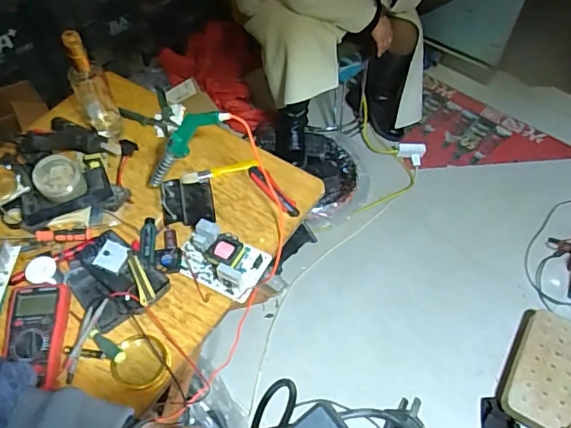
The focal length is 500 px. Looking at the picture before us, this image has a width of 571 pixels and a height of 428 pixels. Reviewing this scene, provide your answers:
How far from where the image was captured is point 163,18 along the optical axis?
1.812m

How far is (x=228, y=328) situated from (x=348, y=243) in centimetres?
45.3

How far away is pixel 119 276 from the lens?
0.900m

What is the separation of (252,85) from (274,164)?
0.963m

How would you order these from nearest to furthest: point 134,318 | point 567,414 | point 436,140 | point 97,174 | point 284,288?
point 134,318, point 97,174, point 567,414, point 284,288, point 436,140

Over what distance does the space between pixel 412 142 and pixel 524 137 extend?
0.413 m

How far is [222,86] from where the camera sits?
1.856m

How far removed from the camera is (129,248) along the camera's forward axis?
3.040 ft

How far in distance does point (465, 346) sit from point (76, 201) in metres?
1.067

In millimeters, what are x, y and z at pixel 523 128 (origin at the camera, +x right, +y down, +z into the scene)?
(857, -306, 1812)

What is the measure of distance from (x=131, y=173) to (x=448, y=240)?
102.0 cm

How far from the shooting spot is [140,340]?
0.844m

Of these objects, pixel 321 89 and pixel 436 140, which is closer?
pixel 321 89

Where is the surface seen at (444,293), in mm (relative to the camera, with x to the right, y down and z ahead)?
(473, 238, 1496)

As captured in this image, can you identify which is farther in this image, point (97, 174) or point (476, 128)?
point (476, 128)

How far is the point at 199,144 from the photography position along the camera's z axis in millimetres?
1106

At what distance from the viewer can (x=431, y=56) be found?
1.955 m

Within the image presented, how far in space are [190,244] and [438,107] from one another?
4.152 feet

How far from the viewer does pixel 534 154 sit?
5.664 feet

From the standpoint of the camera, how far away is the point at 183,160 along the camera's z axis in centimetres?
108.5

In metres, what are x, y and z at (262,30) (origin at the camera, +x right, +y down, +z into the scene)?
(-0.064, -0.515, 1.415)

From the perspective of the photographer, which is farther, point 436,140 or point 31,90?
point 436,140

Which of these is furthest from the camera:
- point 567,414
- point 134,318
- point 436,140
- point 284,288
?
point 436,140
